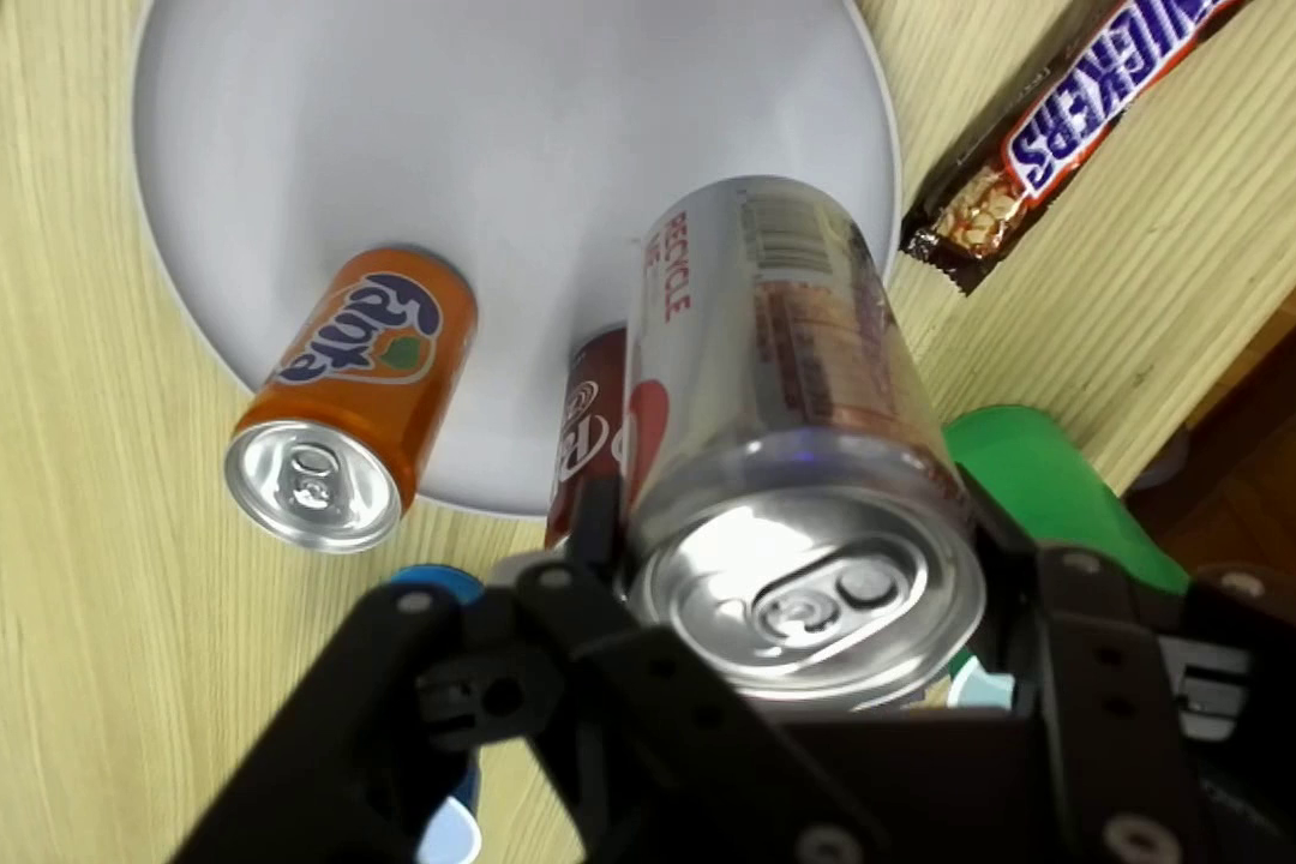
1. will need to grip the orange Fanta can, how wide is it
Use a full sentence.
The true width of the orange Fanta can is 0.054 m.
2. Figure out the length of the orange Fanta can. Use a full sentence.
Based on the photo, the length of the orange Fanta can is estimated at 0.115 m.
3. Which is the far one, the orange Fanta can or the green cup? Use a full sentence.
Between the orange Fanta can and the green cup, the one lying at greater depth is the green cup.
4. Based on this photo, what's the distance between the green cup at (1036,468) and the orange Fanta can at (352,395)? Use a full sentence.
Between the green cup and the orange Fanta can, the distance is 0.240 m.
